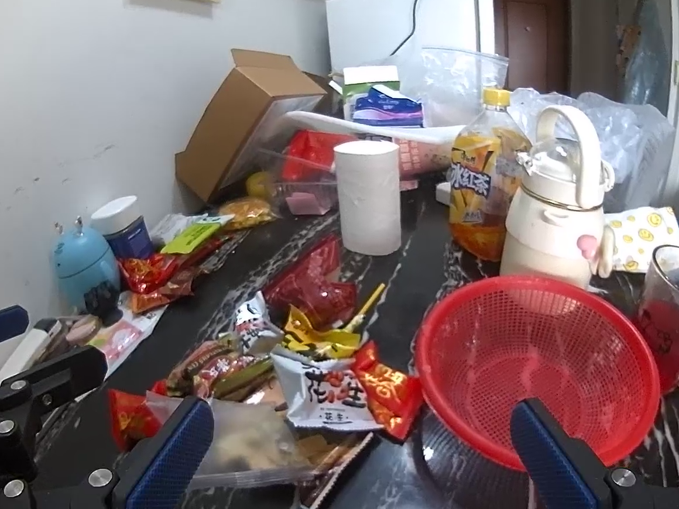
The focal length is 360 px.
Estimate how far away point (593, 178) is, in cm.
23.1
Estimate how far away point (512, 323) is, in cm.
30.0
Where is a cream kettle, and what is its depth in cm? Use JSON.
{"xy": [559, 236], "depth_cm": 26.8}
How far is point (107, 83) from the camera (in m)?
0.374
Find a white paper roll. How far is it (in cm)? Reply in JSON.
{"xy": [367, 165], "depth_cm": 37.6}
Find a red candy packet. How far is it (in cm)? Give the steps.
Location: (393, 392)
Opposite edges: (352, 363), (416, 416)
Size in the image = sqrt((416 - 352)^2 + (416 - 363)^2) = 83 px
Real size ≈ 6.2 cm
Distance from the camera = focal length * real size / size in the image = 360 * 6.2 / 83 = 26.9 cm
